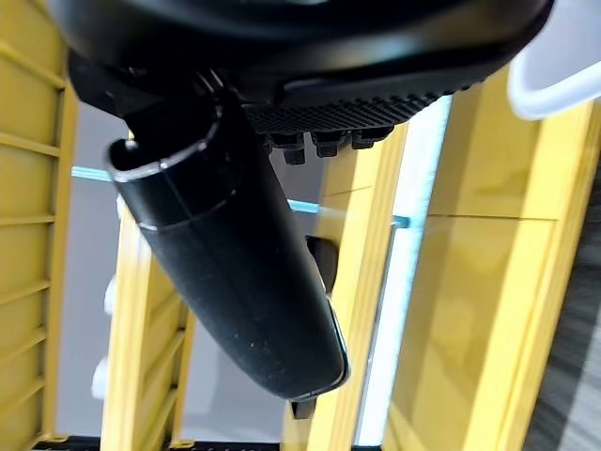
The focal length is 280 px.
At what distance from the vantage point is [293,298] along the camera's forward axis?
2.62 inches

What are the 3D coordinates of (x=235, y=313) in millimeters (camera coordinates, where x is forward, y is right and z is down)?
(65, -15, 18)

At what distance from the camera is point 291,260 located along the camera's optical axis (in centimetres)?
6.4

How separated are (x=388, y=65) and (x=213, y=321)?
0.06 metres

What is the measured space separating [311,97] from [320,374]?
0.07 m

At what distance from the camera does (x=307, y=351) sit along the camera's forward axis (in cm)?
7.5

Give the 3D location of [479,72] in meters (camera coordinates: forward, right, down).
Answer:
(0.049, 0.031, -0.028)

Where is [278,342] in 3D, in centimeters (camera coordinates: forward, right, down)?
(7.0, -0.5, 2.7)

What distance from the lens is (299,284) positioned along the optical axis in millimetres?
67

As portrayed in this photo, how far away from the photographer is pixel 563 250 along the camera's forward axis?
0.52 m

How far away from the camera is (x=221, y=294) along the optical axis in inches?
2.44

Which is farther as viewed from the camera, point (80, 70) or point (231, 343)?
point (231, 343)

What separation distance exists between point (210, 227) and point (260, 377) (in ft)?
0.15

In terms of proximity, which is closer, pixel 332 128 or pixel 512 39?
pixel 512 39

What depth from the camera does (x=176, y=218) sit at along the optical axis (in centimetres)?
5.2

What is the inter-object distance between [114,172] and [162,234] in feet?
0.04

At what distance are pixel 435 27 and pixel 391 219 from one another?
0.41 meters

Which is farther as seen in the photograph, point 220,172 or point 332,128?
point 332,128

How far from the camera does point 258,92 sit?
5.3 cm

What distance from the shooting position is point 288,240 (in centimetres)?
6.3
